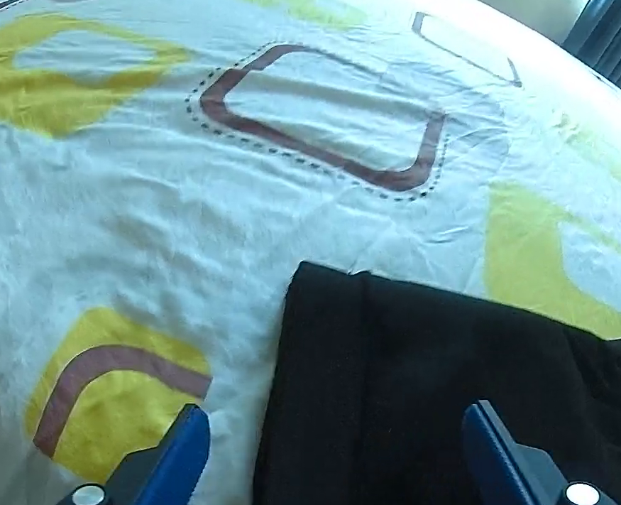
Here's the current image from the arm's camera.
- Estimate the true distance between the spot at pixel (257, 368) and the spot at pixel (116, 230).
- approximately 11.5 centimetres
- From the camera, how far is the spot at pixel (372, 330)?
- approximately 21.2 centimetres
- What's the distance to the spot at pixel (368, 245) from the camera position?
- approximately 28.5 centimetres
- Tell me how far it is between the spot at pixel (573, 209) and the spot at pixel (128, 72).
- approximately 48.1 centimetres
